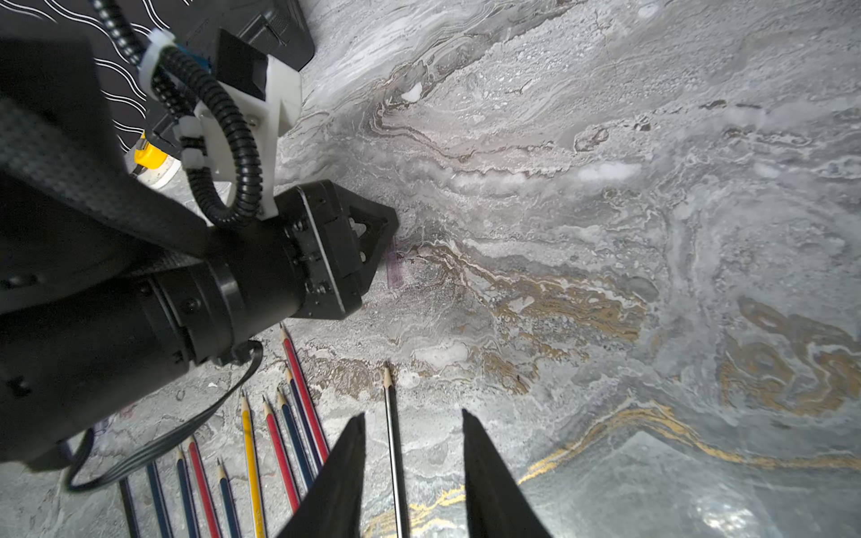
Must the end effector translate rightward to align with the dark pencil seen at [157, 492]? No
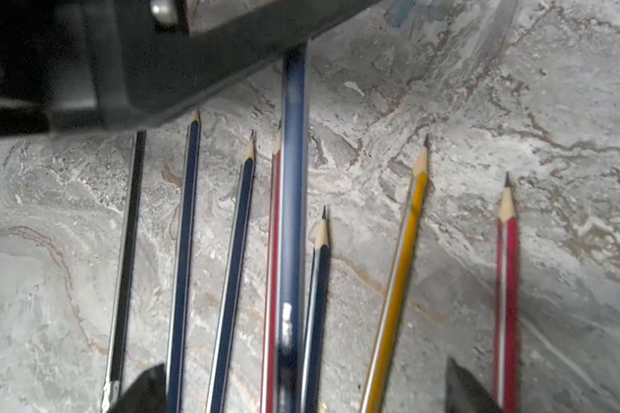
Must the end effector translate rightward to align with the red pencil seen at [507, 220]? Yes
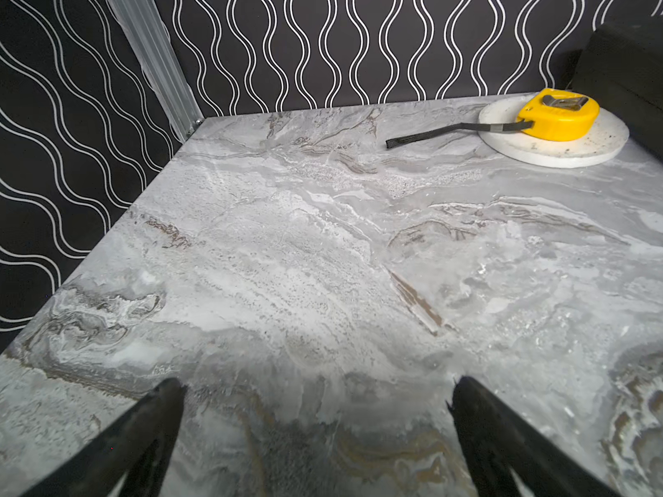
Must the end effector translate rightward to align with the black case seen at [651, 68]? Yes
